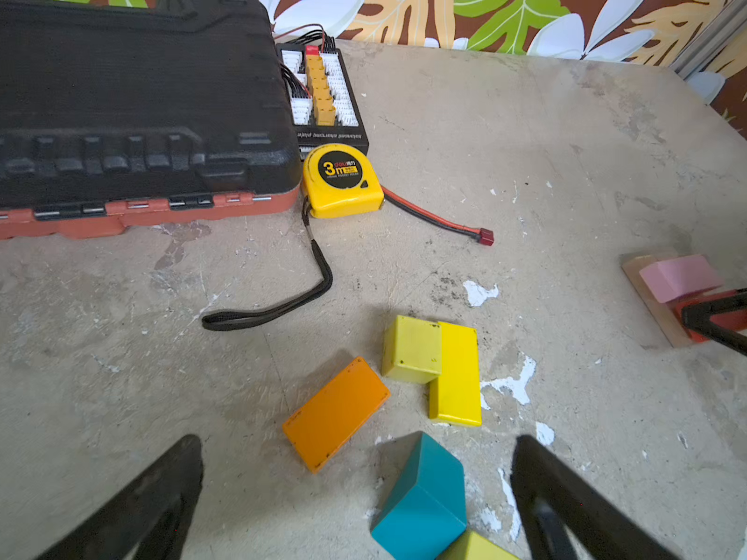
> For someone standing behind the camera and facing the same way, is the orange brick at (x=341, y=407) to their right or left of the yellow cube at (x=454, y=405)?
Left.
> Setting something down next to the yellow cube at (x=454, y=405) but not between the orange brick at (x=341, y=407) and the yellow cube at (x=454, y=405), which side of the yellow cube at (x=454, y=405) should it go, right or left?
Right.
